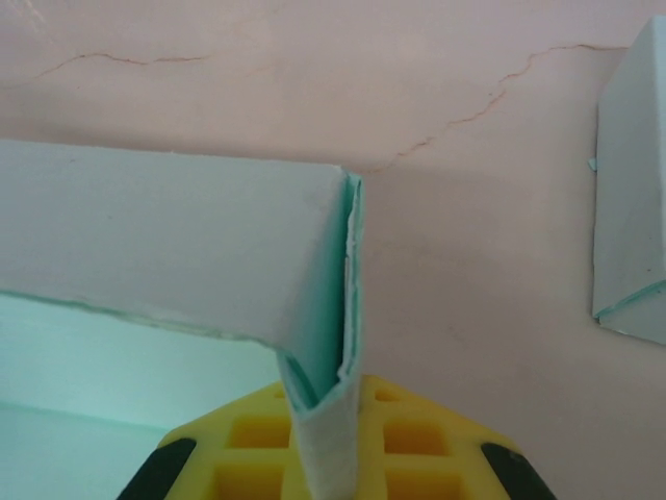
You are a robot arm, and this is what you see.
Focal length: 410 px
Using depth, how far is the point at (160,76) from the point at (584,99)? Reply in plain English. The distance of the point at (160,76) from the point at (584,99) is about 203 mm.
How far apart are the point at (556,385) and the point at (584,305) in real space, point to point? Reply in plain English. Going straight from the point at (556,385) to the point at (584,305) covers 31 mm.
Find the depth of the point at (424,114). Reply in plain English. The scene depth at the point at (424,114) is 184 mm.
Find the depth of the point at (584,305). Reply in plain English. Along the camera's viewing axis, the point at (584,305) is 144 mm out.
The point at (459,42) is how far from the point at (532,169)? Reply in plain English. Going straight from the point at (532,169) to the point at (459,42) covers 79 mm.
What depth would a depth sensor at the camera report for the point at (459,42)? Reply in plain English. The depth of the point at (459,42) is 200 mm.
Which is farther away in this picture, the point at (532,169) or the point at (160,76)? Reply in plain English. Of the point at (532,169) and the point at (160,76), the one sitting further away is the point at (160,76).
